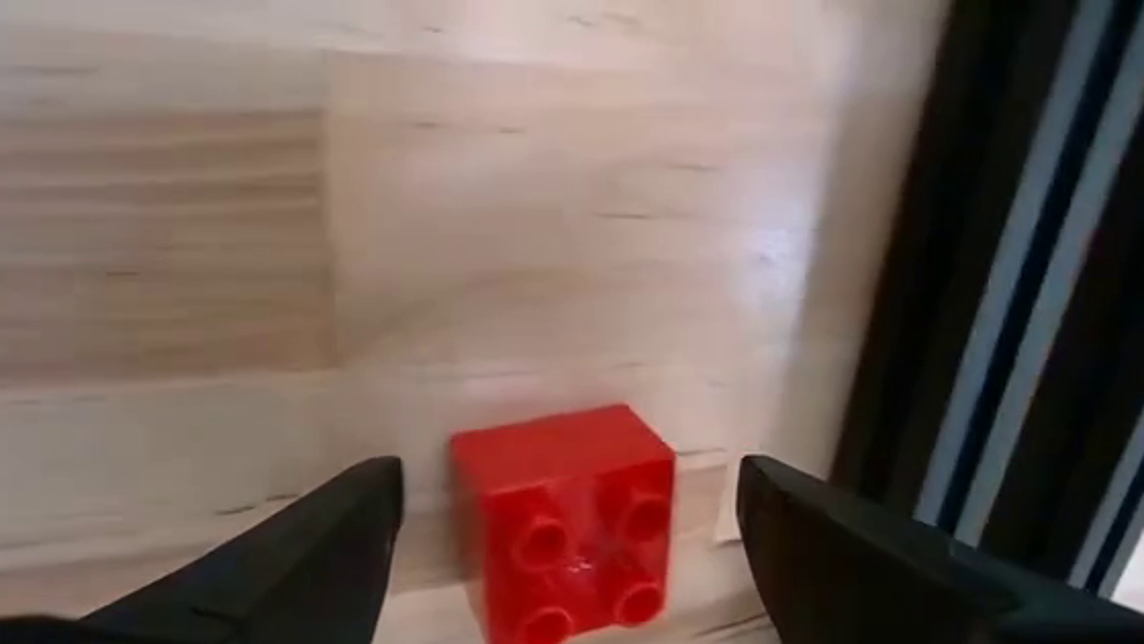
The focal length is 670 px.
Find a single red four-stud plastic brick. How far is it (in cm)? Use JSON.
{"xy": [564, 524], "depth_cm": 9.9}
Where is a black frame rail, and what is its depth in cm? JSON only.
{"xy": [1010, 307], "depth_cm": 12.0}
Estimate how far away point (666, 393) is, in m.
0.13
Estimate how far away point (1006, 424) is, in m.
0.13
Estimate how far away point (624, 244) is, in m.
0.11
